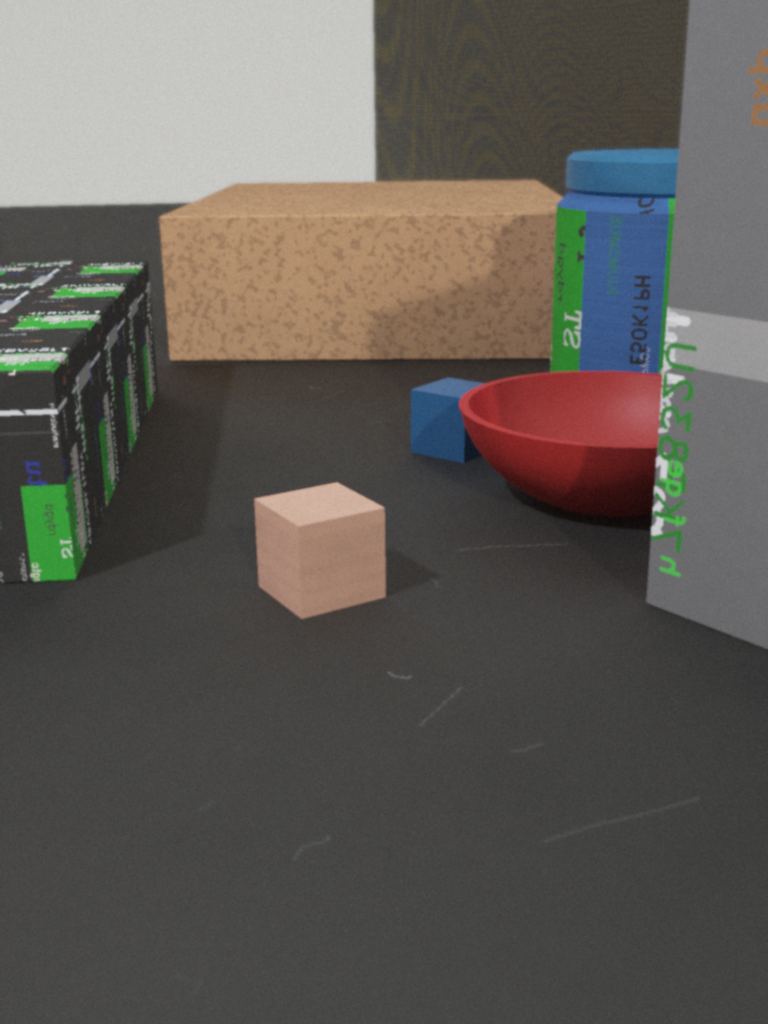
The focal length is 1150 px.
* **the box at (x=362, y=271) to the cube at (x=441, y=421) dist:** 17.5cm.
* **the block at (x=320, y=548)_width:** 3.5cm.
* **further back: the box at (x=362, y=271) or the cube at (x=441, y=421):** The box.
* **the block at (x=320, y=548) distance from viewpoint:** 28.8cm.
